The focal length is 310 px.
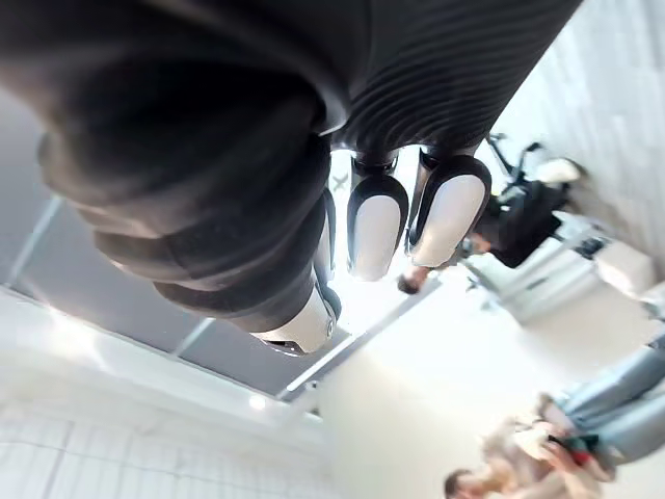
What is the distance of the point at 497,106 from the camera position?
7.9 centimetres

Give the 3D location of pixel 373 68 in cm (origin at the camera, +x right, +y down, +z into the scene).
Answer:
(1.0, -3.8, 6.3)

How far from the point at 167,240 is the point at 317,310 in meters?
0.057

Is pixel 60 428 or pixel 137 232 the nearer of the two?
pixel 137 232

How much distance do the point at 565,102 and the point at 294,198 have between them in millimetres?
1457

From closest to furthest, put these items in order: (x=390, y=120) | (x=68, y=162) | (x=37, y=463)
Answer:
(x=68, y=162) → (x=390, y=120) → (x=37, y=463)

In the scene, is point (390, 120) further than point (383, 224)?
No

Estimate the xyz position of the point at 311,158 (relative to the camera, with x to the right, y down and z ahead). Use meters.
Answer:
(-0.003, -0.022, 0.066)

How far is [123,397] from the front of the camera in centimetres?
195.4

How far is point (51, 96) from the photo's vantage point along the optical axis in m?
0.048

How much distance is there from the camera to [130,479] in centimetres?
175.3

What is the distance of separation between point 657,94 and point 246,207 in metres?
1.231

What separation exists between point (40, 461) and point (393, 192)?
225.6cm

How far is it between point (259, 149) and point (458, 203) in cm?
7.3

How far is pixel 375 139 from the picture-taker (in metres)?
0.086

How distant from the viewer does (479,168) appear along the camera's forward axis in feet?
0.312

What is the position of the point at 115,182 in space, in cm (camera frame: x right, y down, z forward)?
(-3.4, -1.3, 5.1)

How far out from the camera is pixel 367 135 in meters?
0.084

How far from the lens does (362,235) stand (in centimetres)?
10.8

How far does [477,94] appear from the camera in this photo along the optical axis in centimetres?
7.2

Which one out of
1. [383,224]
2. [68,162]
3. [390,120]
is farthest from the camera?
[383,224]

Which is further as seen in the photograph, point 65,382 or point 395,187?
point 65,382
